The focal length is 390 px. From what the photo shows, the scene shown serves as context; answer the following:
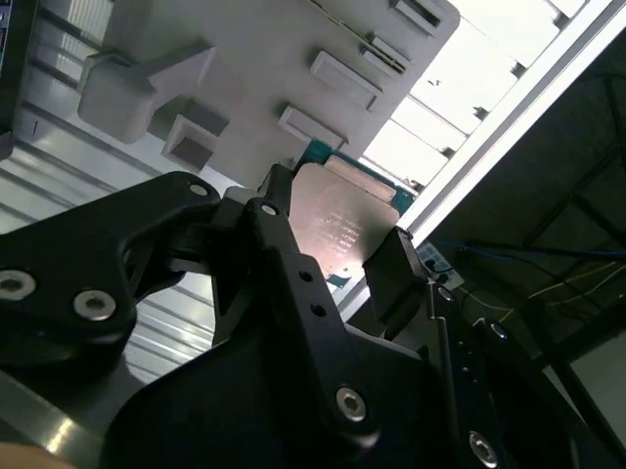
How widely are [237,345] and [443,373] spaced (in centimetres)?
4.4

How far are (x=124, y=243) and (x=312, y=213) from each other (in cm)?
7.8

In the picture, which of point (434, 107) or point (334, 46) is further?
point (434, 107)

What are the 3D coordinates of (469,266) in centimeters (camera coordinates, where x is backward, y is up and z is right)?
(-137.4, -12.0, 56.1)

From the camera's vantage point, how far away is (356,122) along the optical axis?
0.316 m

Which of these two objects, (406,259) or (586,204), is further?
(586,204)

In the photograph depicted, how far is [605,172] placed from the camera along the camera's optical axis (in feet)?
3.859

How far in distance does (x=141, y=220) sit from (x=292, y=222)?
0.226ft

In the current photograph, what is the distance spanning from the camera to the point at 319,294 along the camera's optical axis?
0.082m

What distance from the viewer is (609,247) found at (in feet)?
4.297

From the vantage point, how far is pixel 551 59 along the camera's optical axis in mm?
293

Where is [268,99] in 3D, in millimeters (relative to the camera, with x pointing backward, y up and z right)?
(-310, 107, -35)

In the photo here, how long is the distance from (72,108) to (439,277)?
129.6cm

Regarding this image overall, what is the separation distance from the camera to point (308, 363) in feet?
0.211

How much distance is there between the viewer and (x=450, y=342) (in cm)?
9.2

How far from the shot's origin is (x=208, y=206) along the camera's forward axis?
0.332 feet

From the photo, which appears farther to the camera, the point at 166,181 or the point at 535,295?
the point at 535,295

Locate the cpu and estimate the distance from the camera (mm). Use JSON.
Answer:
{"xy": [343, 210], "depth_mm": 143}
